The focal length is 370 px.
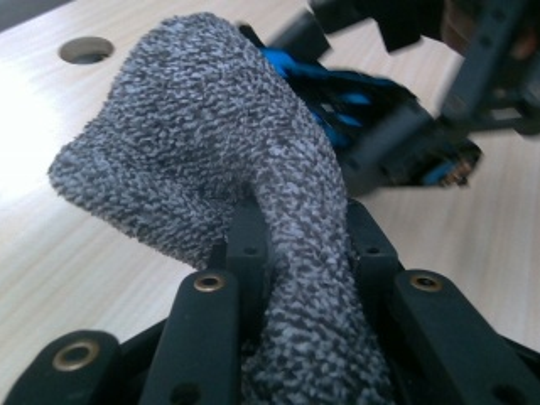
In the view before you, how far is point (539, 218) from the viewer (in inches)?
10.86

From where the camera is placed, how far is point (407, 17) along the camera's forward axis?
168mm

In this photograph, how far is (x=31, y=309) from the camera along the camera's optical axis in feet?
0.634

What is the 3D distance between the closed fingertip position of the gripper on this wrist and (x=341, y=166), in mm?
33

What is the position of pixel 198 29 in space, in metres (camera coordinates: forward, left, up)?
(0.099, 0.020, 0.047)

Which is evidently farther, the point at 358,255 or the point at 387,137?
the point at 387,137

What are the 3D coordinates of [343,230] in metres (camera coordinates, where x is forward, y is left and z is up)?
(0.085, -0.017, -0.006)

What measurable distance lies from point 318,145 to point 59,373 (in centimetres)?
7.3

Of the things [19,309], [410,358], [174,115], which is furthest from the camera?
[19,309]

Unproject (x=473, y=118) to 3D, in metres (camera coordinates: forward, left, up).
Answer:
(0.119, -0.066, 0.027)

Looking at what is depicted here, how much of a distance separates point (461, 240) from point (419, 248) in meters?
0.034

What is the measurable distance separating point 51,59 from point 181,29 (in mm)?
301

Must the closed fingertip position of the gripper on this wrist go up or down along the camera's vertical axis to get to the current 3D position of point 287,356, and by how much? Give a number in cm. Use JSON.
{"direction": "down", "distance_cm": 2.1}

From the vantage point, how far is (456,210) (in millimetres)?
272

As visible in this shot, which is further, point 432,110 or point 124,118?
point 432,110

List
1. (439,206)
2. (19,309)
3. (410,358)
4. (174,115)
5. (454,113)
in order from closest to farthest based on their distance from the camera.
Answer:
(410,358), (174,115), (454,113), (19,309), (439,206)

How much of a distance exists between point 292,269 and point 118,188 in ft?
0.163

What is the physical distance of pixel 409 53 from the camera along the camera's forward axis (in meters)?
0.404

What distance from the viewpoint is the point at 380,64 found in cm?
38.2

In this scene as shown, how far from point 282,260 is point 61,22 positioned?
41.0cm

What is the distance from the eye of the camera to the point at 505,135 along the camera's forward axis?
0.334m

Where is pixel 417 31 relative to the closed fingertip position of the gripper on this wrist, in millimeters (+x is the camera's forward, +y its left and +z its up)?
(59, -62, 88)

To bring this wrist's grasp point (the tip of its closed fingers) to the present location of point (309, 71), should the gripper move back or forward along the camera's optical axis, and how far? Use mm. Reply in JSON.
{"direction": "forward", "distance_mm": 40}

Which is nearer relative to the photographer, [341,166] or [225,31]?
[225,31]

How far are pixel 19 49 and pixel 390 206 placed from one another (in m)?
0.357

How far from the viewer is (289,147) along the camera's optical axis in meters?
0.093

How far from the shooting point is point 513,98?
0.115 metres
